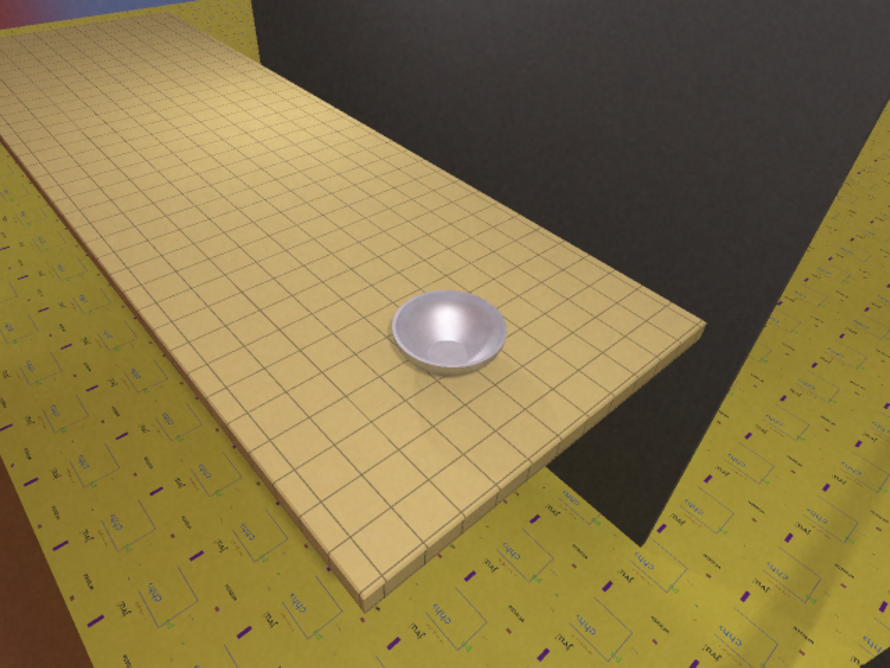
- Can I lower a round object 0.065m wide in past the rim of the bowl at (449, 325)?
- Yes
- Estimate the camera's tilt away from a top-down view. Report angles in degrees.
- ~47 deg
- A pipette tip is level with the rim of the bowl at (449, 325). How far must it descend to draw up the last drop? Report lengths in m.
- ~0.041m
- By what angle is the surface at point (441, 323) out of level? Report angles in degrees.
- ~38 deg
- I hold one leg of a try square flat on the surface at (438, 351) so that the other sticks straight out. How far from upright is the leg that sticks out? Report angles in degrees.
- ~0 deg
